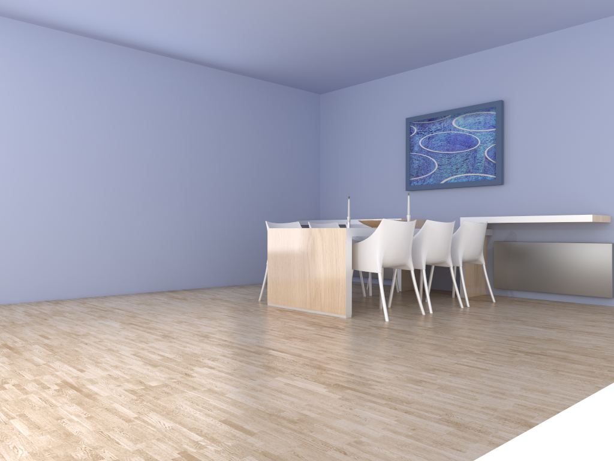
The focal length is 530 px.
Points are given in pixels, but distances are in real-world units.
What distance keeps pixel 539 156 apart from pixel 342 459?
4.68 m

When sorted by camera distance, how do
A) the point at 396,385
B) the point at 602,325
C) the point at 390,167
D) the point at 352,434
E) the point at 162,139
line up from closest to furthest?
the point at 352,434 < the point at 396,385 < the point at 602,325 < the point at 162,139 < the point at 390,167

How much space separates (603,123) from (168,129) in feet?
14.9

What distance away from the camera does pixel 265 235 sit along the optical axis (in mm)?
7115

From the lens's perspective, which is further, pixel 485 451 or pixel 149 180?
pixel 149 180

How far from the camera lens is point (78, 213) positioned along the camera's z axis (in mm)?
5462

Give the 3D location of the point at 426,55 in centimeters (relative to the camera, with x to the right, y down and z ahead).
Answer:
(136, -199, 607)

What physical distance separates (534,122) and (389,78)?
207 centimetres

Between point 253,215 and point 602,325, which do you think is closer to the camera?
point 602,325

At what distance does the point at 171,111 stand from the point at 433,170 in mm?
3150

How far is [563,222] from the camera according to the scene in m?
5.26

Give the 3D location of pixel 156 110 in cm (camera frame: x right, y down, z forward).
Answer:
(-171, -137, 605)

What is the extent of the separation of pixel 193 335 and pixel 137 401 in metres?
1.36

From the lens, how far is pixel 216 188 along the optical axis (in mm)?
6592

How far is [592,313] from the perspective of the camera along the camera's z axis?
4.53 meters

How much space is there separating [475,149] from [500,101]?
558 millimetres

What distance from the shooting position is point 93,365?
2.72 m

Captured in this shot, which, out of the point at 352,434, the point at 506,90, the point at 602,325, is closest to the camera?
the point at 352,434

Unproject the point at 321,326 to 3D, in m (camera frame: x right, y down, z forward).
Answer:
(0.10, 0.70, 3.87)

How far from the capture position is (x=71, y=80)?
17.8ft

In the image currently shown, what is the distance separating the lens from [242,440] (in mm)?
1753

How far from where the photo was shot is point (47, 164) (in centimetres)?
526

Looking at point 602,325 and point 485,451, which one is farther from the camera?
point 602,325
